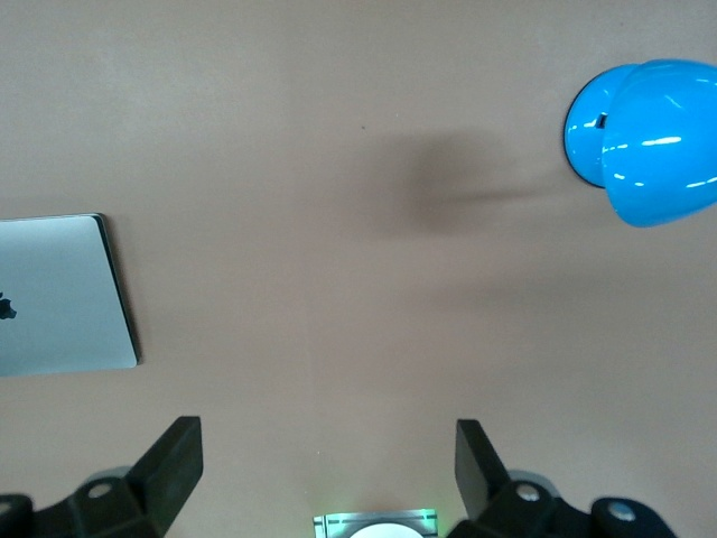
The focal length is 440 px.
dist pixel (666, 42) to pixel (199, 188)?
A) 0.07 metres B) 0.14 metres C) 0.57 metres D) 0.28 metres
C) 0.57 metres
Identify whichever of pixel (286, 62) and pixel (629, 492) lies farther from the camera.
A) pixel (286, 62) B) pixel (629, 492)
B) pixel (629, 492)
Depth order question: does pixel (698, 303) come after pixel (666, 42) going away from the camera?
A) Yes B) No
A) Yes
